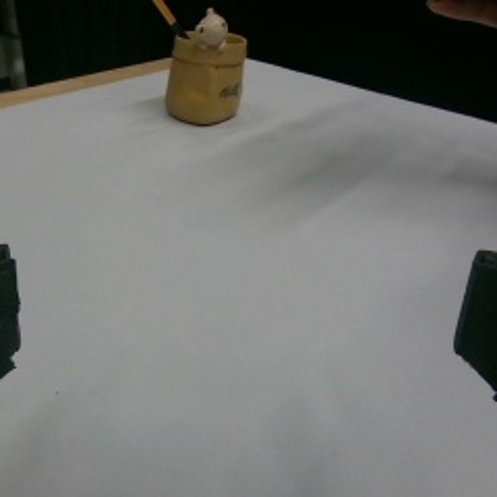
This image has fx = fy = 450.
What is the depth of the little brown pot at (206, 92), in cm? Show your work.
Physical size ≈ 7.0 cm
Edges: (206, 48), (206, 123)
Size in the image = 123 − 48 = 75 px
Depth = focal length × physical size ÷ size in the image = 450 × 7.0 ÷ 75 = 42.0 cm
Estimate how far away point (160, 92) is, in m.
0.54
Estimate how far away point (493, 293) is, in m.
0.08
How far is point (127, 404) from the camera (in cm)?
19.4
